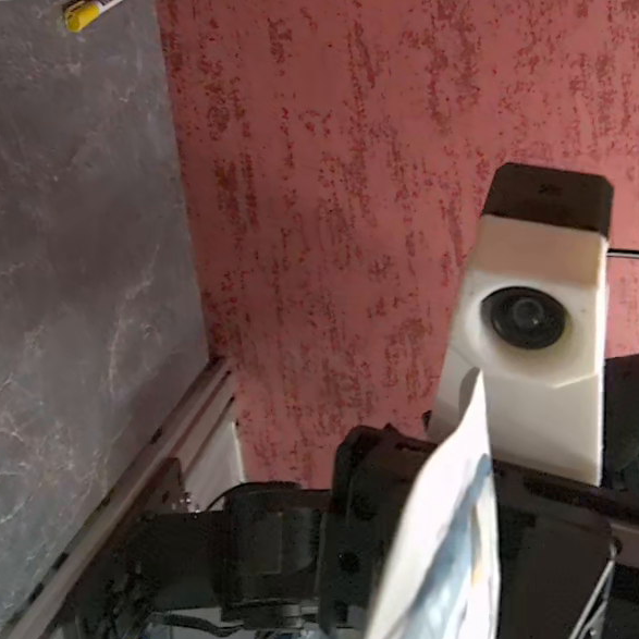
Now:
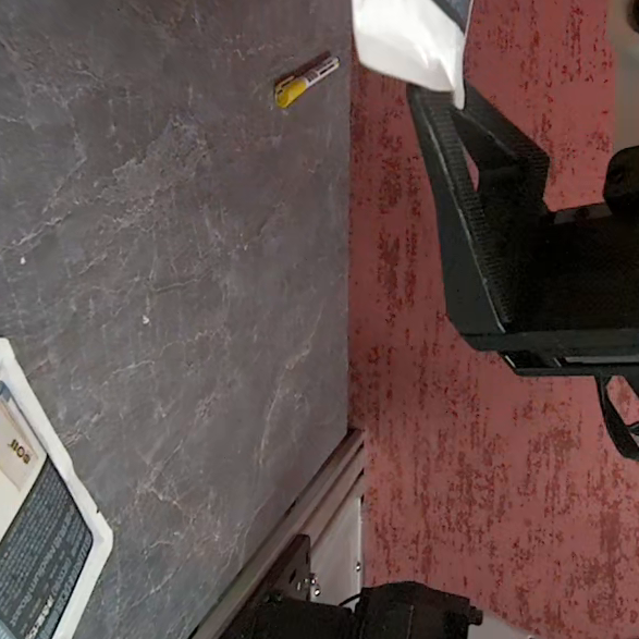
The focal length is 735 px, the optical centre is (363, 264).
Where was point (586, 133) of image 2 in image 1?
[397, 33]
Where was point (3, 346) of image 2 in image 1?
out of view
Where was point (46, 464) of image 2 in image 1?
out of view
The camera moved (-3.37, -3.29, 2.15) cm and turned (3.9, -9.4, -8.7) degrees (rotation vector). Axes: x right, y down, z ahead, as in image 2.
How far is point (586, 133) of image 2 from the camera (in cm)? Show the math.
Same point in image 1: (397, 33)
Lens distortion: small, but non-square pixels can throw off triangulation
Depth ≈ 73.2 cm
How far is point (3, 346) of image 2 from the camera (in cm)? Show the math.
Same point in image 1: out of view, so can't triangulate
Depth ≈ 26.8 cm
